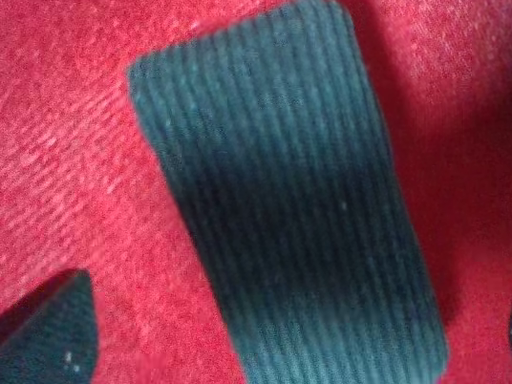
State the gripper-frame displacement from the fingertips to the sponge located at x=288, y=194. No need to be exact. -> It's 0.00 m left, 0.01 m up and 0.02 m forward.
